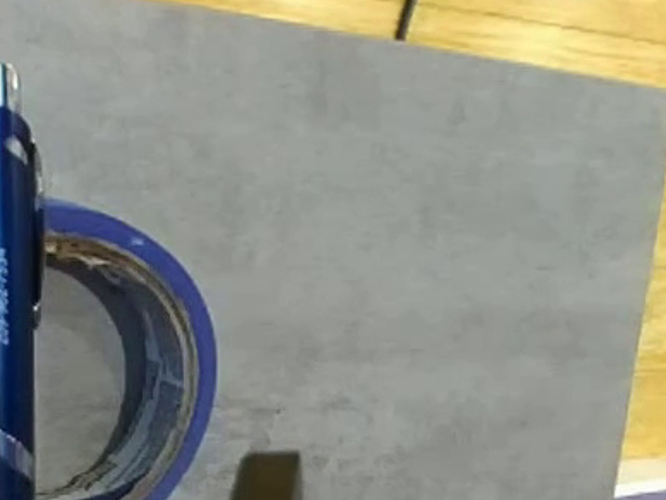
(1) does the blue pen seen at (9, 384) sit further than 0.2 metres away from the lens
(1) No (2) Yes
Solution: (2)
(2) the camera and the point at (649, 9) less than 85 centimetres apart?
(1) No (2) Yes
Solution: (1)
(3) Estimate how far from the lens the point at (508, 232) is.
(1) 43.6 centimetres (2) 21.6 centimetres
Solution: (1)
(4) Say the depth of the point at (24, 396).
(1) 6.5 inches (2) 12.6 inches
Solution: (2)
